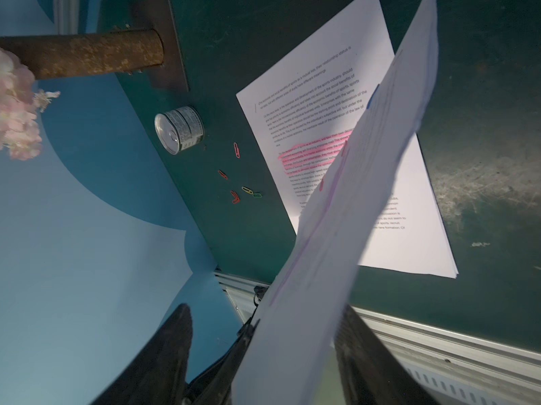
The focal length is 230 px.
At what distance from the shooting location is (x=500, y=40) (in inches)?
6.82

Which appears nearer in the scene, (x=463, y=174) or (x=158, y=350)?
(x=158, y=350)

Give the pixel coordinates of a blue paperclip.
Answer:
(372, 96)

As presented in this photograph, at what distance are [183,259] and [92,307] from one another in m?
0.24

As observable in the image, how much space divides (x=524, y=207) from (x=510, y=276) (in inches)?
3.03

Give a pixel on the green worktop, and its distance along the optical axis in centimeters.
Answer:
(494, 105), 19.3 centimeters

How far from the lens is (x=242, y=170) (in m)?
0.43

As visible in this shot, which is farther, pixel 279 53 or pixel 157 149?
pixel 157 149

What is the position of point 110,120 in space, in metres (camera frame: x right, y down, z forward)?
(-0.445, -0.212, 0.594)

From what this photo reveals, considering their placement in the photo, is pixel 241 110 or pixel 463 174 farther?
pixel 241 110

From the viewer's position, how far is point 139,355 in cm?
6.8

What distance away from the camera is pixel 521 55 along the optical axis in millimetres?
171

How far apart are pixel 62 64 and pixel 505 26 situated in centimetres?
49.6

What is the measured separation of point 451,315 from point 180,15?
0.56 meters

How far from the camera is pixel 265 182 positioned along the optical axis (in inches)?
16.05

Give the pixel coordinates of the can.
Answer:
(178, 129)

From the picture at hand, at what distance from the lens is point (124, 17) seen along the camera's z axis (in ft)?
1.42

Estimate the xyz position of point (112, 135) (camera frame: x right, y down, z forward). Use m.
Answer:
(-0.438, -0.174, 0.595)

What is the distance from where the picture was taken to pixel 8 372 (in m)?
0.46

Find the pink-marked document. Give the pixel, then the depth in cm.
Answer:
(319, 105), 28.0 cm

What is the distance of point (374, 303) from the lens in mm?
387
